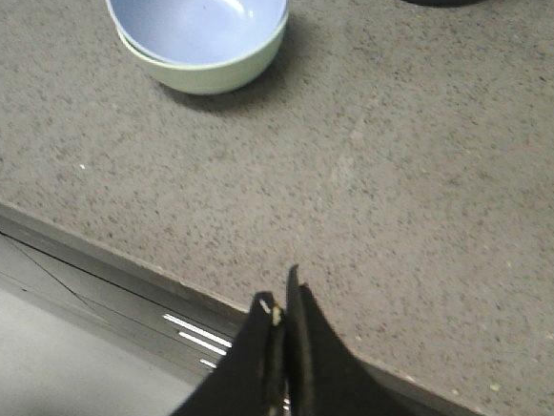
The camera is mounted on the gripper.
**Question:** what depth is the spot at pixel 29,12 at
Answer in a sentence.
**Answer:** The photo places the spot at pixel 29,12 at a depth of 452 millimetres.

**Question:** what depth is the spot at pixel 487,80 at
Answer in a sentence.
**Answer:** The photo places the spot at pixel 487,80 at a depth of 383 millimetres.

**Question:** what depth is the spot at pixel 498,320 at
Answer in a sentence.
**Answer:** The photo places the spot at pixel 498,320 at a depth of 289 millimetres.

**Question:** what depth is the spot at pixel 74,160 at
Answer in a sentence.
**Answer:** The photo places the spot at pixel 74,160 at a depth of 363 millimetres.

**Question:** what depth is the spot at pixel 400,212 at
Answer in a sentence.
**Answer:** The photo places the spot at pixel 400,212 at a depth of 328 millimetres.

